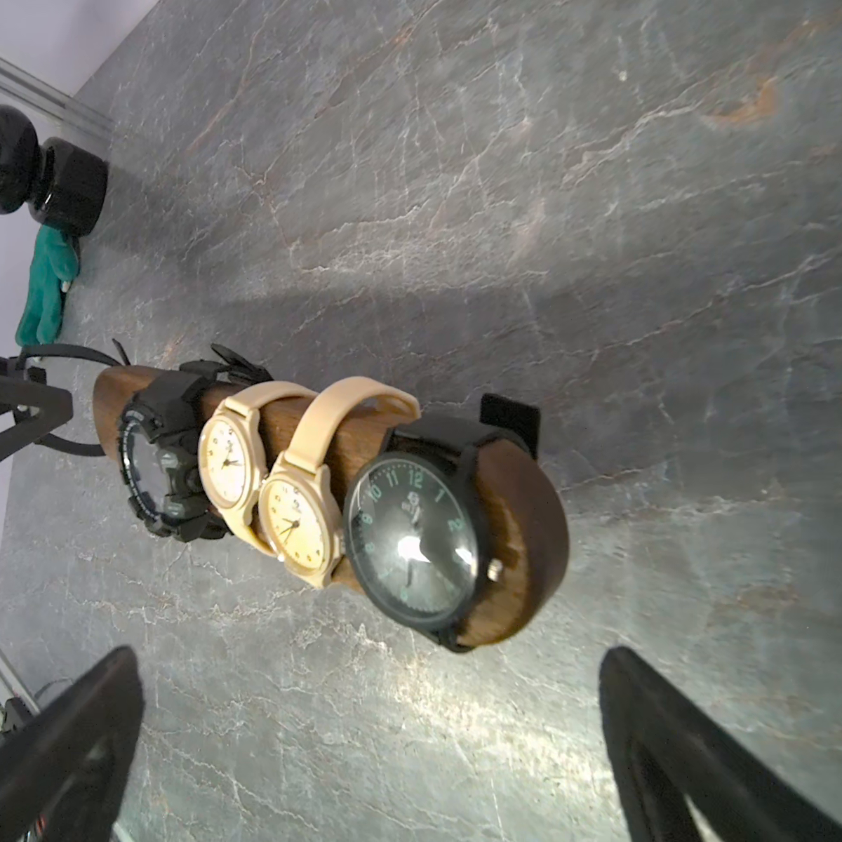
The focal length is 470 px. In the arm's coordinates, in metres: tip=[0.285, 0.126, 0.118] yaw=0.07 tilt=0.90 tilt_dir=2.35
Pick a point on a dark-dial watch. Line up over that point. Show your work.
Dark-dial watch: pixel (416, 530)
Going straight down, the gripper lands at: (435, 649)
Offset right in the image ≈ 0.000 m
Offset up in the image ≈ 0.026 m
Image right, in the arm's axes = (cos(yaw), sin(yaw)) = (cos(0.07), sin(0.07)) = (0.998, 0.070)
Image up, in the arm's axes = (-sin(yaw), cos(yaw)) = (-0.070, 0.998)
Move = offset right × image right + offset up × image up = 0.000 × (0.998, 0.070) + 0.026 × (-0.070, 0.998) = (-0.002, 0.026) m
Goal = tip + move = (0.285, 0.126) + (-0.002, 0.026) = (0.283, 0.152) m
Distance to move = √((-0.002)² + 0.026²) = 0.026 m
Lined up before moving (within 0.02 m)? 0.026 ≥ 0.02, so no
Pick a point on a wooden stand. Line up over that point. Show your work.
Wooden stand: pixel (528, 528)
Going straight down, the gripper lands at: (435, 649)
Offset right in the image ≈ 0.024 m
Offset up in the image ≈ 0.027 m
Image right, in the arm's axes = (cos(yaw), sin(yaw)) = (cos(0.07), sin(0.07)) = (0.998, 0.070)
Image up, in the arm's axes = (-sin(yaw), cos(yaw)) = (-0.070, 0.998)
Move = offset right × image right + offset up × image up = 0.024 × (0.998, 0.070) + 0.027 × (-0.070, 0.998) = (0.022, 0.029) m
Goal = tip + move = (0.285, 0.126) + (0.022, 0.029) = (0.307, 0.155) m
Distance to move = √(0.022² + 0.029²) = 0.036 m
Lined up before moving (within 0.02 m)? 0.036 ≥ 0.02, so no
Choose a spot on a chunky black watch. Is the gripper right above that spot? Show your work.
Chunky black watch: pixel (159, 419)
Going straight down, the gripper lands at: (435, 649)
Offset right in the image ≈ -0.105 m
Offset up in the image ≈ 0.059 m
Image right, in the arm's axes = (cos(yaw), sin(yaw)) = (cos(0.07), sin(0.07)) = (0.998, 0.070)
Image up, in the arm's axes = (-sin(yaw), cos(yaw)) = (-0.070, 0.998)
Move = offset right × image right + offset up × image up = -0.105 × (0.998, 0.070) + 0.059 × (-0.070, 0.998) = (-0.109, 0.052) m
Goal = tip + move = (0.285, 0.126) + (-0.109, 0.052) = (0.176, 0.178) m
Distance to move = √((-0.109)² + 0.052²) = 0.121 m
Lined up (within 0.02 m)? 0.121 ≥ 0.02, so no
